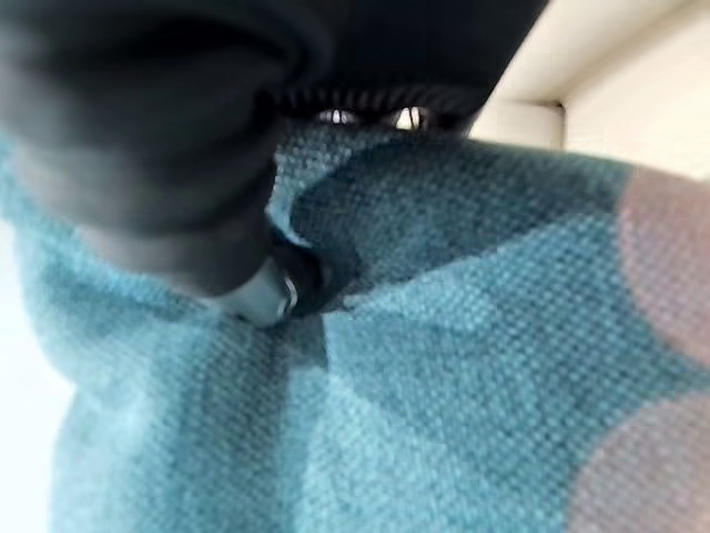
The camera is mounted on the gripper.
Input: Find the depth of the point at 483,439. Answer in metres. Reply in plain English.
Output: Measured from the camera, the point at 483,439 is 0.080 metres away.
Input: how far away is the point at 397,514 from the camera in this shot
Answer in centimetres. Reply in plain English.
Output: From the lens, the point at 397,514 is about 8.3 centimetres away.
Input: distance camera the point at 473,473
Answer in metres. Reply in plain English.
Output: Looking through the camera, the point at 473,473 is about 0.080 metres away.
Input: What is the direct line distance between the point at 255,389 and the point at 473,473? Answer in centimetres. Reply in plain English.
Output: Measured in 3D, the distance from the point at 255,389 to the point at 473,473 is 5.8 centimetres.
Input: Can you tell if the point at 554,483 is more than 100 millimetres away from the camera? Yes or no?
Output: no
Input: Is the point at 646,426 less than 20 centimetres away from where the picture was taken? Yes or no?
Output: yes
